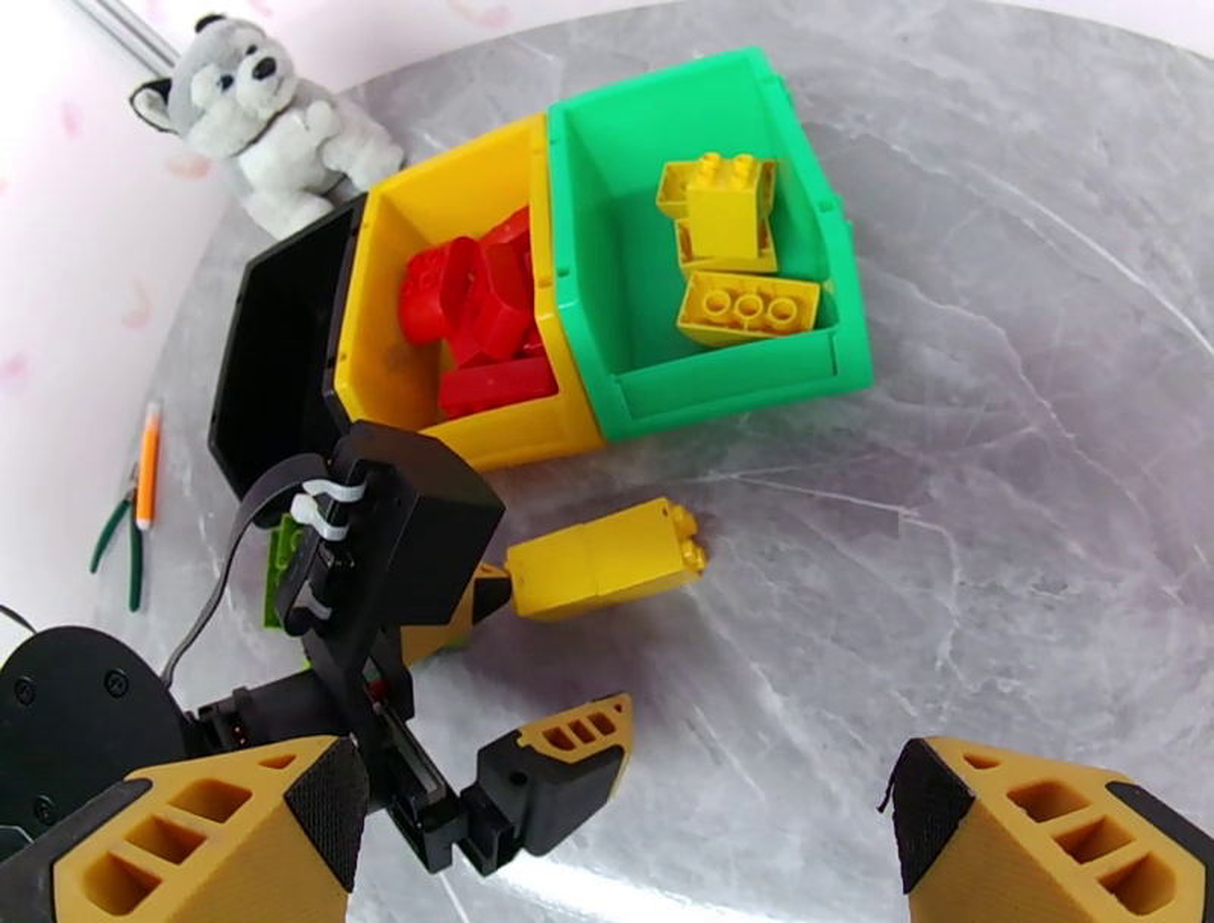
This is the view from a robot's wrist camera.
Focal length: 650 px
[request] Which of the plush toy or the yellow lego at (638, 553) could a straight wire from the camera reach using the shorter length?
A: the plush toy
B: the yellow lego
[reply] B
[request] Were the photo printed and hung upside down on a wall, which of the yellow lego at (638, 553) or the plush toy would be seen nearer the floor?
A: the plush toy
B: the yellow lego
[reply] A
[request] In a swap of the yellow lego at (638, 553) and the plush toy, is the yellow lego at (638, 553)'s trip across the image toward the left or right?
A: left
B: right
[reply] A
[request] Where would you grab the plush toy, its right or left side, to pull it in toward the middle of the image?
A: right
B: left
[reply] A
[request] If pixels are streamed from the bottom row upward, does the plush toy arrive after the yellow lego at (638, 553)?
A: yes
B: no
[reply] A
